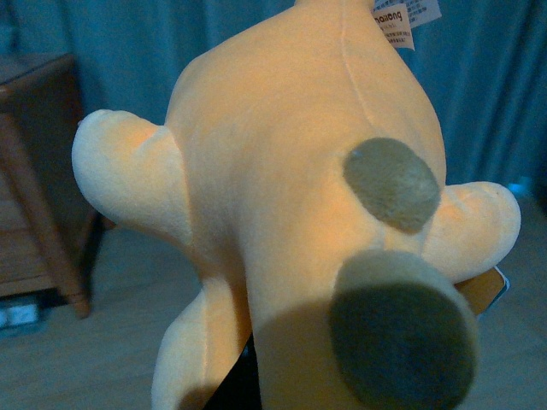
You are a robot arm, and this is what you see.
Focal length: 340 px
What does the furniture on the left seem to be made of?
Wood

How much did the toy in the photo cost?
I can't tell the toy's price from this photo.

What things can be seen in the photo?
Plush toy, curtain, wooden furniture, floor

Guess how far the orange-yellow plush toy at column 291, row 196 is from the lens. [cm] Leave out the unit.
6.5

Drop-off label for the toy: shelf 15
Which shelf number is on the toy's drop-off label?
Shelf 15

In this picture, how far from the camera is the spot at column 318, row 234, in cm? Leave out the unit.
5.9

